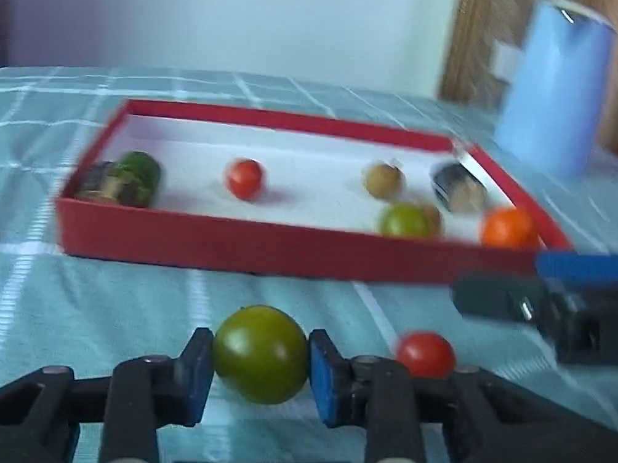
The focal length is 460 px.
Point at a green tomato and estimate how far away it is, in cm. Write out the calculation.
Pixel: (260, 347)
Endpoints: (224, 321), (302, 386)
Apparent size = √((302 - 224)² + (386 - 321)²) = 102 px
Physical size ≈ 3.2 cm
Distance from the camera = focal length × physical size / apparent size = 460 × 3.2 / 102 = 14.4 cm
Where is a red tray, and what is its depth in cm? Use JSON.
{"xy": [304, 208], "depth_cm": 30.8}
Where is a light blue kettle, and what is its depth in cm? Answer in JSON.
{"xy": [554, 100], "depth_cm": 49.2}
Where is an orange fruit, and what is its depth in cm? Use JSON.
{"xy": [509, 228], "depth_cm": 25.6}
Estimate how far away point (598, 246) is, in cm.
33.6
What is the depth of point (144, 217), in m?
0.21
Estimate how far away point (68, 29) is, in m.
1.11
